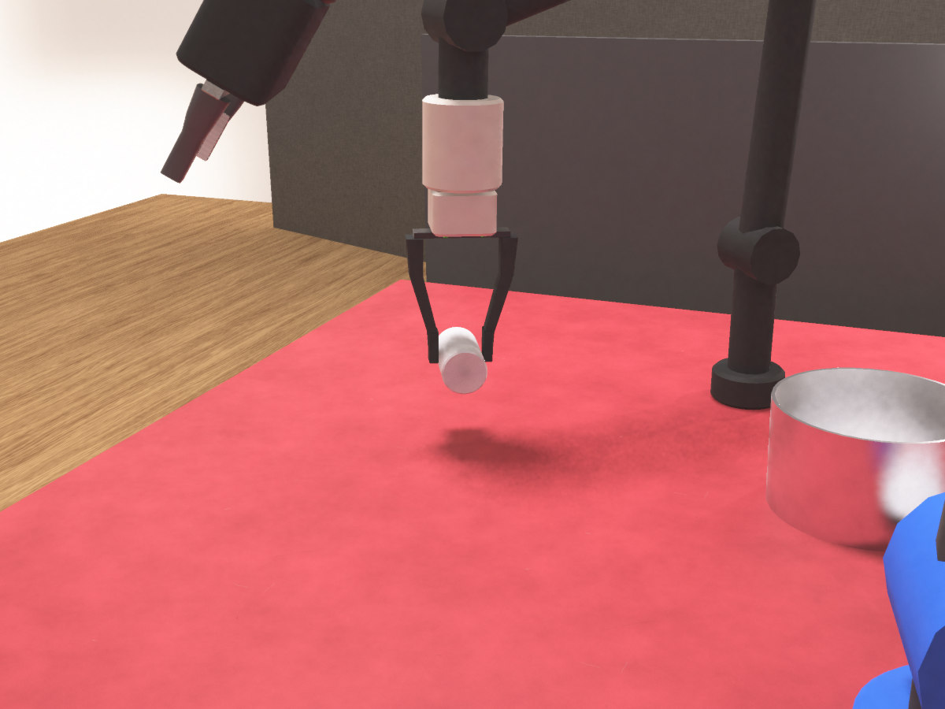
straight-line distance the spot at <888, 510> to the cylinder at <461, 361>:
39 cm
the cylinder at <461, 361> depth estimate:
104 cm
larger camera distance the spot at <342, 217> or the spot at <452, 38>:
the spot at <342, 217>
